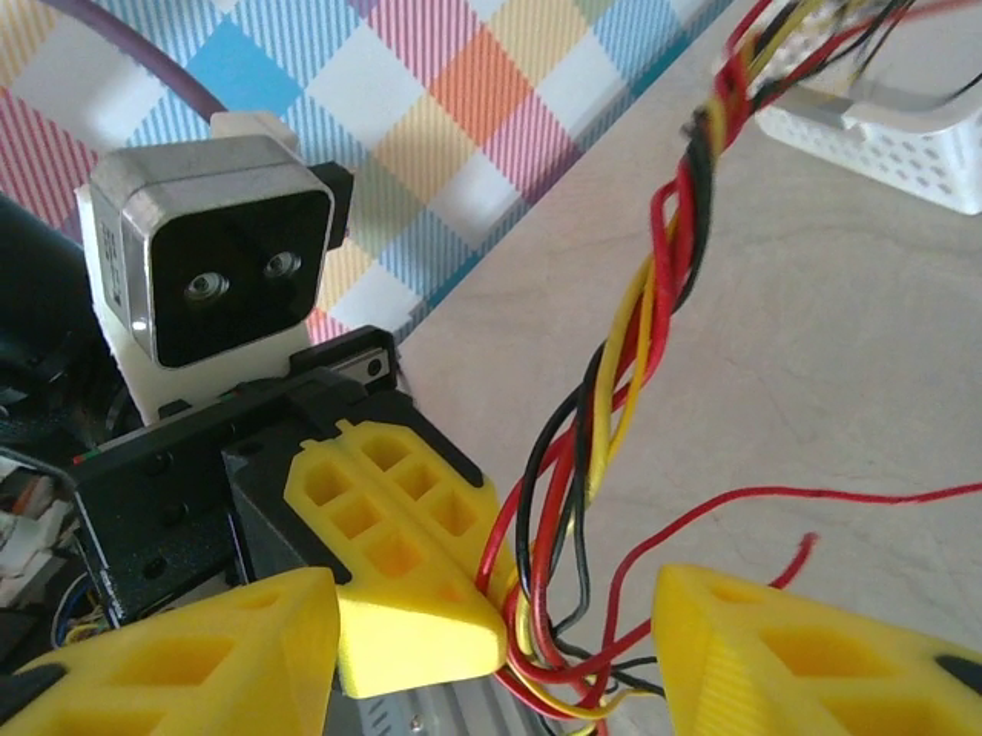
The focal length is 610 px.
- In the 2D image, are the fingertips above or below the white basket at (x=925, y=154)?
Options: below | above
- below
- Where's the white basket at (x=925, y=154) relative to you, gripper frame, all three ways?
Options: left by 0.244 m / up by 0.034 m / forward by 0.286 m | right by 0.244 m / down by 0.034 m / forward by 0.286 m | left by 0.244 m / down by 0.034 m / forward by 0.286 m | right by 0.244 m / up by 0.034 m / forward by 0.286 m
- right by 0.244 m / up by 0.034 m / forward by 0.286 m
